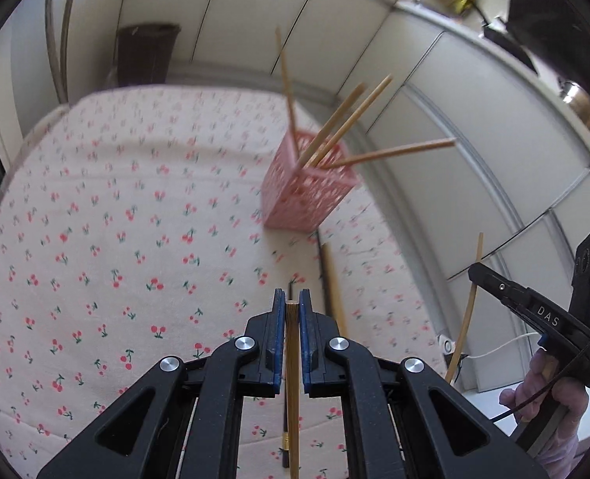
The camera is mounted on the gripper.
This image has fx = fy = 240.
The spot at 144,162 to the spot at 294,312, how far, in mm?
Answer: 277 millimetres
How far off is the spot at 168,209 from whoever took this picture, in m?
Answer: 0.244 metres
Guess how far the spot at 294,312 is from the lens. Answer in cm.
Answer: 11.9 centimetres
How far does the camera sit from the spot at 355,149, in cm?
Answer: 105.2 centimetres
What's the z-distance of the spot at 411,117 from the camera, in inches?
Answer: 30.4 inches
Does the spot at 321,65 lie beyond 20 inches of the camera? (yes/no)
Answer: yes
